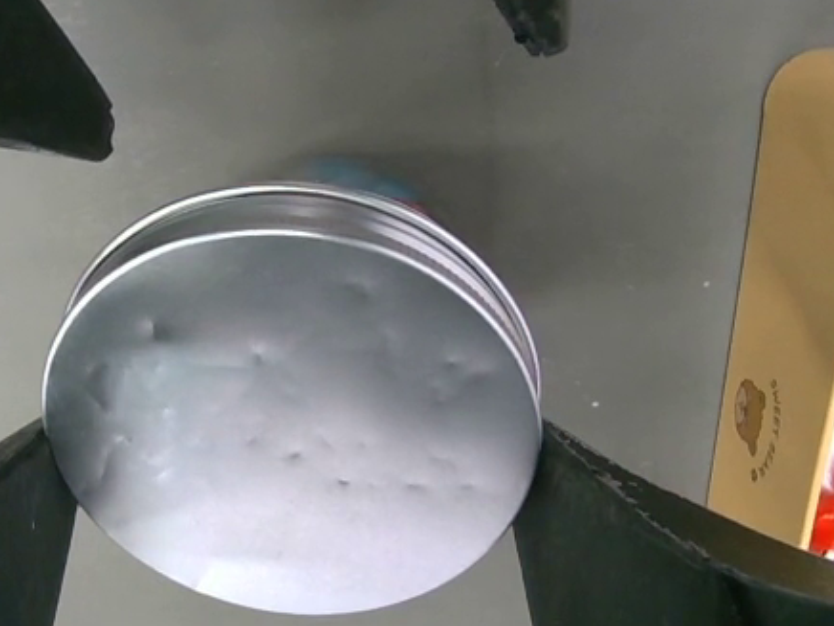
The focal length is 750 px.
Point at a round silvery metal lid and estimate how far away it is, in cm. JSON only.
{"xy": [291, 414], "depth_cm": 11.9}
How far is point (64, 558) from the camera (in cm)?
13.2
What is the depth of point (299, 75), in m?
0.196
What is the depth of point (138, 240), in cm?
11.3
